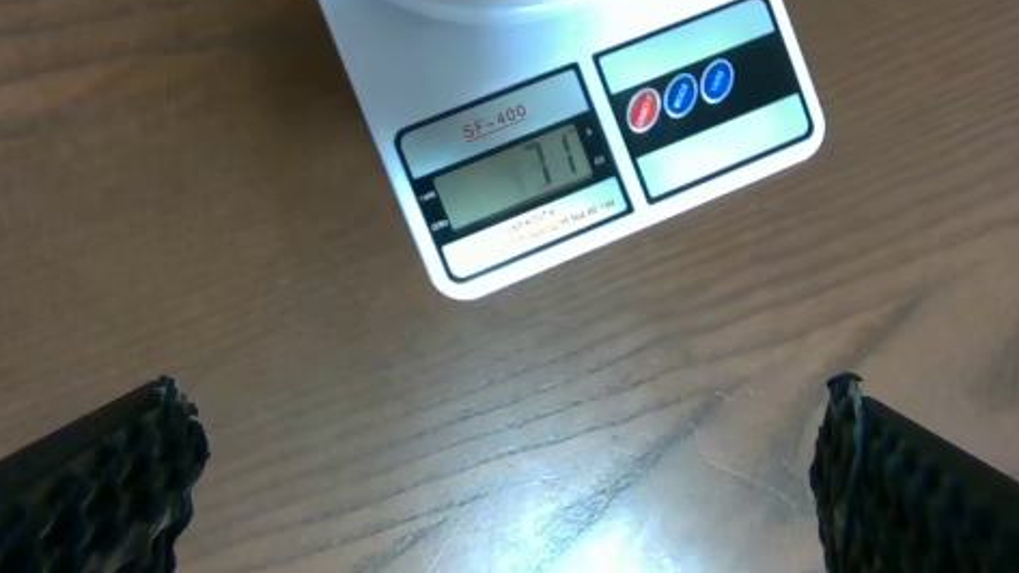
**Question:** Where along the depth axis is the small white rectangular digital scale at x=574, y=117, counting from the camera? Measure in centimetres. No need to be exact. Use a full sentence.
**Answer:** The camera sees the small white rectangular digital scale at x=574, y=117 at a depth of 24 cm.

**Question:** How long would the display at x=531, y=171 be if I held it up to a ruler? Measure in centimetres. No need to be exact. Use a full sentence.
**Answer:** Physically, the display at x=531, y=171 is about 5 cm in length.

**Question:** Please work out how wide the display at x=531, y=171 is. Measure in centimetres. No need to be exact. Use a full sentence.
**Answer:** The display at x=531, y=171 is approximately 2 cm in width.

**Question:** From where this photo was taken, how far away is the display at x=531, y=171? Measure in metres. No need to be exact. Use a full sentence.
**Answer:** Seen from the camera, the display at x=531, y=171 lies at a depth of 0.24 m.

